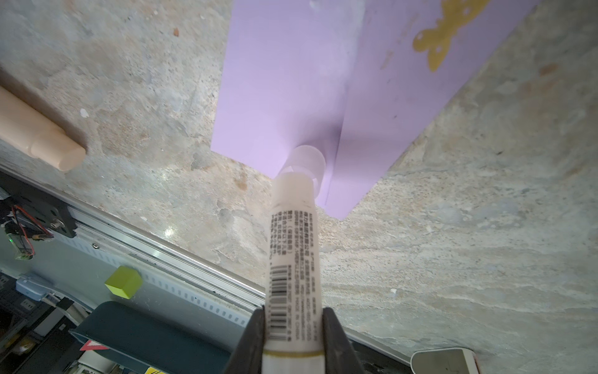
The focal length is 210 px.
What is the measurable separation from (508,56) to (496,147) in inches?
1.58

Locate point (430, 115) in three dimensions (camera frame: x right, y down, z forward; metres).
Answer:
(0.072, -0.041, 0.106)

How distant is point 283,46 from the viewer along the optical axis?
0.104 meters

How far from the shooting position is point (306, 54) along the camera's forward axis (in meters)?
0.103

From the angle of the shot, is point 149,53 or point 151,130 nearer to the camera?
point 149,53

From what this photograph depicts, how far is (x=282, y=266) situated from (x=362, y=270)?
0.133m

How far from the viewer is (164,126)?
155mm

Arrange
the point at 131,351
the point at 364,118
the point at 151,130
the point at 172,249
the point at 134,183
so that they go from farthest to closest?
1. the point at 131,351
2. the point at 172,249
3. the point at 134,183
4. the point at 151,130
5. the point at 364,118

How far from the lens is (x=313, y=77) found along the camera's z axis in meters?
0.108

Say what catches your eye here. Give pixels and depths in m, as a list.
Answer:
- white glue stick [292, 242]: 0.091 m
- envelope [284, 80]: 0.113 m

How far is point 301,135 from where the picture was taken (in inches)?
5.11

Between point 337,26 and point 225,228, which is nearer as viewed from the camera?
point 337,26

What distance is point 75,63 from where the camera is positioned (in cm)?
14.3

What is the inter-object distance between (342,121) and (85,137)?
0.219m

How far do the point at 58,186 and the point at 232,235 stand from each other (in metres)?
0.220

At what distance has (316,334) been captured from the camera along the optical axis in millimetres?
78

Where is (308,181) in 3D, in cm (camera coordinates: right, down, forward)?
(1.0, -0.9, 10.8)

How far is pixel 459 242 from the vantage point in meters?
0.149
